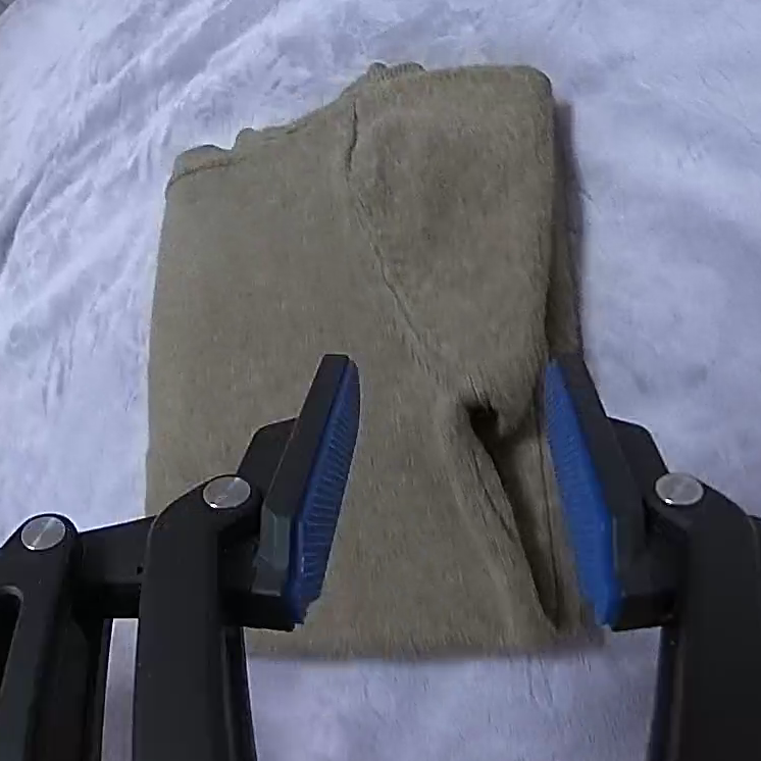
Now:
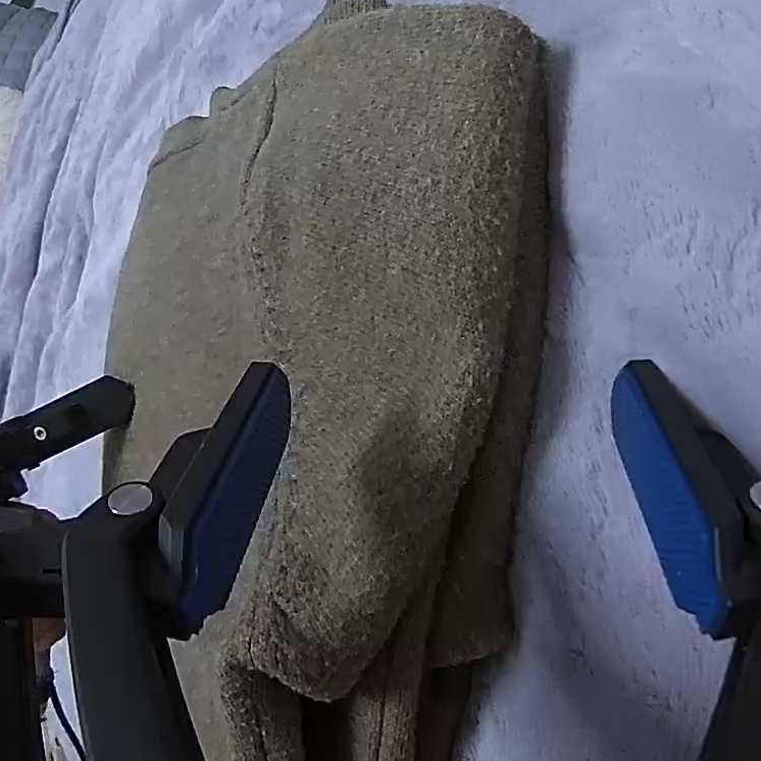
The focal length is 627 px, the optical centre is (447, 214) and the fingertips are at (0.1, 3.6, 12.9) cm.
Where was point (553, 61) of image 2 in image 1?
[560, 111]
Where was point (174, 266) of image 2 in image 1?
[237, 261]
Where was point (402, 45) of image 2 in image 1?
[472, 86]
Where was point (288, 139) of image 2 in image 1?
[386, 136]
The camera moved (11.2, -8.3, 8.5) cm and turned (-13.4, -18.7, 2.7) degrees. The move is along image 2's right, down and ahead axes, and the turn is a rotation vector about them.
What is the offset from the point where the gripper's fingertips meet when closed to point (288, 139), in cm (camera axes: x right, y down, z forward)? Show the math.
Match in image 1: (386, 136)
Lens distortion: small
Without the rotation = (386, 136) rotated by (13.4, 18.7, -2.7) degrees = (589, -27)
Disparity in x = 589 - 288 = 301 px
Pixels from centre = 589 - 447 = 142 px
Depth = (focal length * move right - pixels from centre * move ahead) / disparity = (627 * 11.2 - 142 * 8.5) / 301 = (7022.4 - 1207) / 301 = 5815.4 / 301 = 19.3 cm
Right of the camera = (x - centre x) * depth / focal length = (288 - 447) * 19.3 / 627 = -4.9 cm
Down from the camera = (y - centre y) * depth / focal length = (139 - 214) * 19.3 / 627 = -2.3 cm
From the fingertips = (right, down, depth) - fingertips = (-4.9, -2.3, 19.3) - (0.1, 3.6, 12.9) = (-5.0, -5.9, 6.4) cm
If I closed now, would that point be between the fingertips? no
